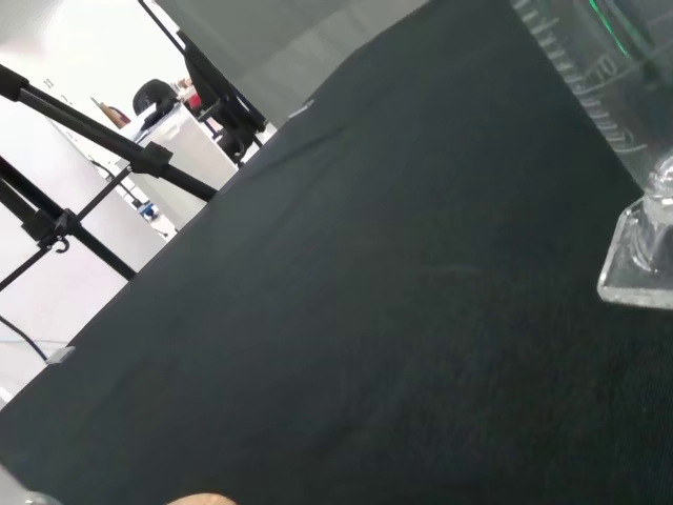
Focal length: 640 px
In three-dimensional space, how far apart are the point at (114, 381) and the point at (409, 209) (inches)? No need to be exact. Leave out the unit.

9

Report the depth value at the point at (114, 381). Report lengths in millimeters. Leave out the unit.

430

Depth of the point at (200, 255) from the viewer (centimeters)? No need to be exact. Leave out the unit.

56

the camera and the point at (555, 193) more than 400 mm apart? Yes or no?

no

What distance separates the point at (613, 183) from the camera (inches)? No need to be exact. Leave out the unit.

9

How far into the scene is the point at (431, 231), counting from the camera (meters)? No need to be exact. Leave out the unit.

0.30

